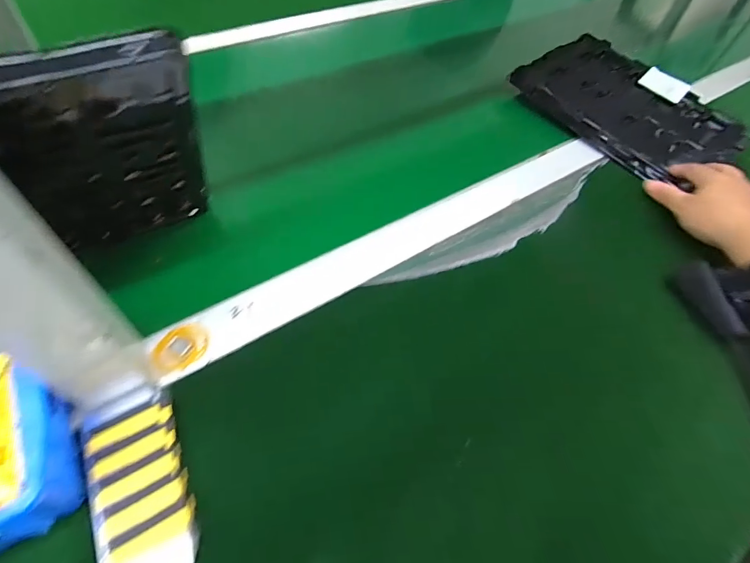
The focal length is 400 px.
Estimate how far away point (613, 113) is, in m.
0.519
